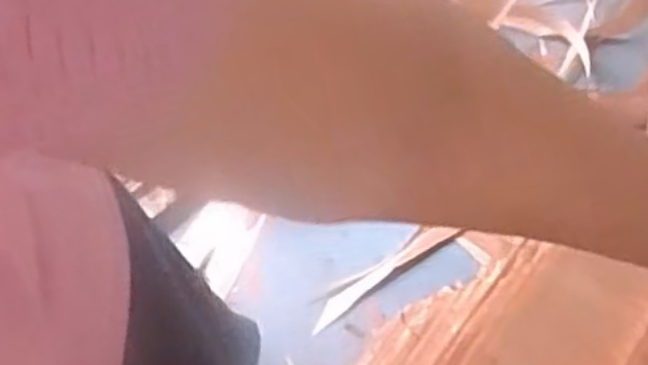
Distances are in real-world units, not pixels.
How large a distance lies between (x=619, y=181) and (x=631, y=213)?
0.080ft

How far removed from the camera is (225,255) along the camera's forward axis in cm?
137.0

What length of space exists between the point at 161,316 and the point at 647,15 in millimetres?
1061

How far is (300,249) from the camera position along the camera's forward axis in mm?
1353

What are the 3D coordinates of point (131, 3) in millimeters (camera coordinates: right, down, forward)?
(-40, -37, 185)

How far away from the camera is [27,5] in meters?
0.165

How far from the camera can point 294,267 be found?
135.3 cm

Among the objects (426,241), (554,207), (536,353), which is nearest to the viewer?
(554,207)

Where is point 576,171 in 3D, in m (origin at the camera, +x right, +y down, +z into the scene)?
(0.103, -0.005, 0.355)

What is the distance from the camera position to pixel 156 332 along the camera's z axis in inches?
27.14

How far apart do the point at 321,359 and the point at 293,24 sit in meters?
1.123

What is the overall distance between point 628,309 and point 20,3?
1.669 ft

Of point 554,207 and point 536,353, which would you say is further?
point 536,353

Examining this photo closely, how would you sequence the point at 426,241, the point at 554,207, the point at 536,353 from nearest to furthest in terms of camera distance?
the point at 554,207 → the point at 536,353 → the point at 426,241

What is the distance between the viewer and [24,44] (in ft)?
0.560

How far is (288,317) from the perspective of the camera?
1.343 meters

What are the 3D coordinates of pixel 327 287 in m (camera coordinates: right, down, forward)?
(0.007, 0.158, 1.340)

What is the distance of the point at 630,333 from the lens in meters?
0.578

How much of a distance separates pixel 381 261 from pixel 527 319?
29.58 inches

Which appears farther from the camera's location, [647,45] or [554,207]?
[647,45]

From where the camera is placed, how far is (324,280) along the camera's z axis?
1.342 m

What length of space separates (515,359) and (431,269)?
74.8 cm
